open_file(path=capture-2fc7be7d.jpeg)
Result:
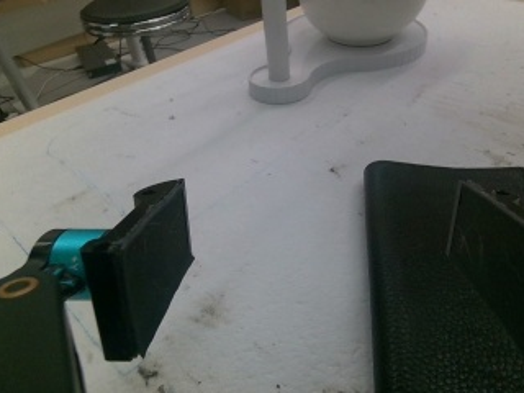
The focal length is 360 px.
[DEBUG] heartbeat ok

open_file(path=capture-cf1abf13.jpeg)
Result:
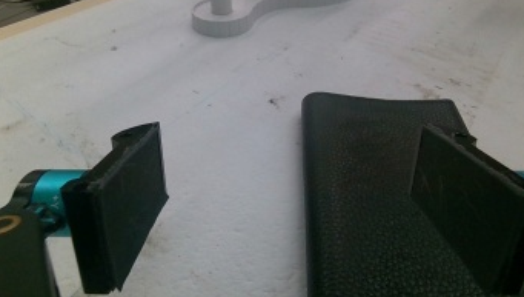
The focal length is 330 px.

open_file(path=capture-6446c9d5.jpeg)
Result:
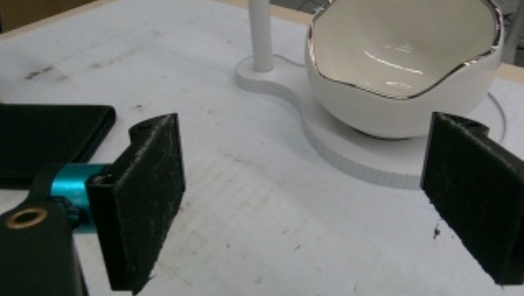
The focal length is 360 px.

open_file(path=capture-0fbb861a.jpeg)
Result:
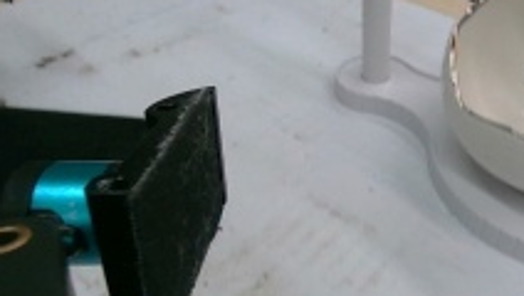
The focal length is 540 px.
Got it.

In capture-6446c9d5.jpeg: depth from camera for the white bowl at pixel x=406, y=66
29.7 cm
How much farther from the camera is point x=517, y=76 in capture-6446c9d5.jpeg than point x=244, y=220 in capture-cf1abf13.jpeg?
19.5 cm
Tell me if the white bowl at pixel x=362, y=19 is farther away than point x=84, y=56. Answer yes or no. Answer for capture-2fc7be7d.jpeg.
no
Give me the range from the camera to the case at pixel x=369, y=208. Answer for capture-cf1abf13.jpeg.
15.8 cm
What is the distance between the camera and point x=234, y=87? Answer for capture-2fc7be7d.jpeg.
35.4 cm
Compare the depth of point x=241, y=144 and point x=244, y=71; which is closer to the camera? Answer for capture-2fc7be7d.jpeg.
point x=241, y=144
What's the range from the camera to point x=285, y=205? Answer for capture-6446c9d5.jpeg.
25.0 cm
